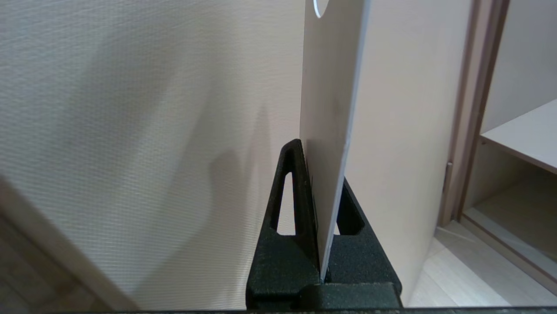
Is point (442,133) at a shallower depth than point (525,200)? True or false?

True.

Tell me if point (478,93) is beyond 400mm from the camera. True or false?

True.

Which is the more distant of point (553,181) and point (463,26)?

Point (553,181).

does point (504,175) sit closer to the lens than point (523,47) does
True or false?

False.

